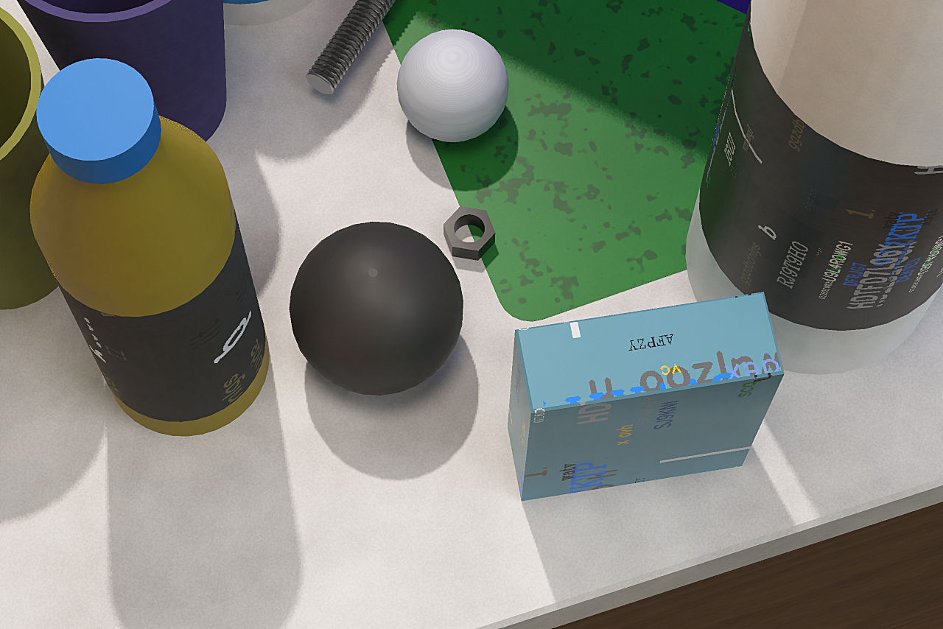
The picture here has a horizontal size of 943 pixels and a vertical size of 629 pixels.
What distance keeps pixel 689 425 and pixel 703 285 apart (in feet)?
0.249

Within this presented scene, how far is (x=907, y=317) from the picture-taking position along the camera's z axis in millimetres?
599

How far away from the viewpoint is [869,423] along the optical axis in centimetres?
62.3

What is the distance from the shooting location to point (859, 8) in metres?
0.436

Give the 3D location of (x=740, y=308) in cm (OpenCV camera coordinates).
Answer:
(8.0, -0.2, 54.3)

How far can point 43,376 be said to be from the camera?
24.71 inches

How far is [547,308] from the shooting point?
2.095ft

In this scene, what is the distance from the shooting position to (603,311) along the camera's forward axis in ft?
2.096

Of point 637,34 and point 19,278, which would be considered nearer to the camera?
point 19,278

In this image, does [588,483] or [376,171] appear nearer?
[588,483]

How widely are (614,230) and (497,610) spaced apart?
14.4 cm

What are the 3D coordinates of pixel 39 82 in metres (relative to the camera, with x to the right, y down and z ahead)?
(-0.129, -0.069, 0.545)

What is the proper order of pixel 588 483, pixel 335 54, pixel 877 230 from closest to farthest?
pixel 877 230, pixel 588 483, pixel 335 54

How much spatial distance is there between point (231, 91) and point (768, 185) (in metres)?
0.228

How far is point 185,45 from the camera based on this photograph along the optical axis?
0.588 meters

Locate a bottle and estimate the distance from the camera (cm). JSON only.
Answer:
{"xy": [147, 252], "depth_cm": 49.9}

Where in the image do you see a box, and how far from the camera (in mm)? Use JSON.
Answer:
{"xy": [640, 395], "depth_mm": 533}

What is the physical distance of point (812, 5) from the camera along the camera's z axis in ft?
1.483

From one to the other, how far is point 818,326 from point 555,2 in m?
0.175
